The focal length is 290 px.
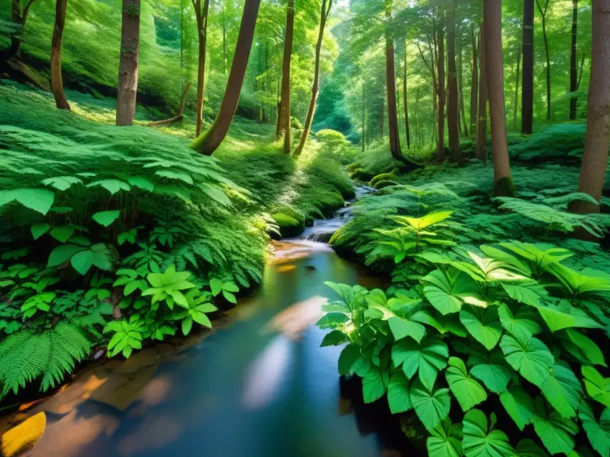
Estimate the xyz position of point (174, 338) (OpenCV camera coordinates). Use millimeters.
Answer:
(-1688, 1421, 3721)

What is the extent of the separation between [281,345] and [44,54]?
1408 centimetres

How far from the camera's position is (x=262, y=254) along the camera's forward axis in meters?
5.68

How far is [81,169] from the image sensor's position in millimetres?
3908

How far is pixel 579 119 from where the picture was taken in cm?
1183

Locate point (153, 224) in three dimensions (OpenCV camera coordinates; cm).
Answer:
(-240, -6, 460)

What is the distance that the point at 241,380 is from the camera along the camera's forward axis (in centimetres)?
324

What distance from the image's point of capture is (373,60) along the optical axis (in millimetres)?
22115

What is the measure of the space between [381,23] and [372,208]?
33.1 feet

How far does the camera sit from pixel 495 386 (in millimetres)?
2102

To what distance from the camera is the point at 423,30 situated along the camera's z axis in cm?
1303

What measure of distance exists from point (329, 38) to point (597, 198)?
14089mm

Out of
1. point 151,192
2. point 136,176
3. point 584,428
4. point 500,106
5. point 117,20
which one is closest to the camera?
point 584,428

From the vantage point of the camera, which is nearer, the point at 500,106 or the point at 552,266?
the point at 552,266

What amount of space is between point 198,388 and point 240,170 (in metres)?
7.40

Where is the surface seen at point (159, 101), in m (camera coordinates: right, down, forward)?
(-7.90, -6.87, 15.85)

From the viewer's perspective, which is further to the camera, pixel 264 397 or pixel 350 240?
pixel 350 240

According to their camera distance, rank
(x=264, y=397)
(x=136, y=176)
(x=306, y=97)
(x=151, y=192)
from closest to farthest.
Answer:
(x=264, y=397)
(x=136, y=176)
(x=151, y=192)
(x=306, y=97)

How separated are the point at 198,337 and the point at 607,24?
23.5ft

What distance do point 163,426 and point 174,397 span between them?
0.32 m

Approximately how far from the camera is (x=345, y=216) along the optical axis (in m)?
10.2

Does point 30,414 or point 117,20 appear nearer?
point 30,414

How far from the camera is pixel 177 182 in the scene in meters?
4.48
